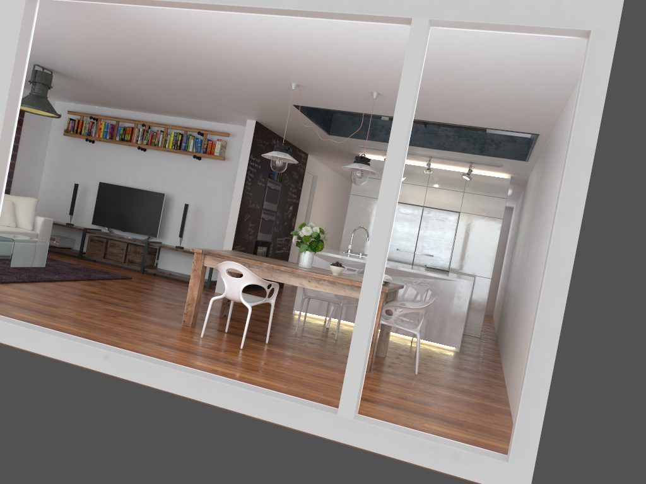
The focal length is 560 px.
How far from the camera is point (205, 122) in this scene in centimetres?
876

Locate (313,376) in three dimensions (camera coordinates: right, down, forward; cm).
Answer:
(-7, 103, 427)

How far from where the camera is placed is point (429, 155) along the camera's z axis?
8041mm

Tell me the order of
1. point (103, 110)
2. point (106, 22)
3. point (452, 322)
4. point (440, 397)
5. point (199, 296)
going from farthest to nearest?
point (103, 110)
point (452, 322)
point (199, 296)
point (106, 22)
point (440, 397)

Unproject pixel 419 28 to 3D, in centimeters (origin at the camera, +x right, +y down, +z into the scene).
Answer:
(49, -110, 287)

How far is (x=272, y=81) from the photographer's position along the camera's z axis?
18.5 ft

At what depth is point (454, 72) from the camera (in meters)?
4.35

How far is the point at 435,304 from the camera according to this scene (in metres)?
6.76

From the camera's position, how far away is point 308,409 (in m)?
3.04

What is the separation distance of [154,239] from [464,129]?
16.4ft

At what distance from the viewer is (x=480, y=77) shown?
4353 mm

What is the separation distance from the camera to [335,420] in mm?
3000

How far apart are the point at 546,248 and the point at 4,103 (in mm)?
3796

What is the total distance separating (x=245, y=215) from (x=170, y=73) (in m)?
2.58

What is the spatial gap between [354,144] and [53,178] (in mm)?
5216

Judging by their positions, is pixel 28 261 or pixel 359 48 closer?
pixel 359 48

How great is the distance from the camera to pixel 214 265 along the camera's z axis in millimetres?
5227

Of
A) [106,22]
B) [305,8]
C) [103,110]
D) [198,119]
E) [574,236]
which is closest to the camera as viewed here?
[574,236]

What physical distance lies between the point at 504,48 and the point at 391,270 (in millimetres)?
3635

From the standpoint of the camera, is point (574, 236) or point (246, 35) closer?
point (574, 236)

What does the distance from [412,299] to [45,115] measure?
5284 mm

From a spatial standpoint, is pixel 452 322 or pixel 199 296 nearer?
pixel 199 296

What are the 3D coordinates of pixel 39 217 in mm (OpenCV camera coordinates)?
(-4017, -353, 7924)
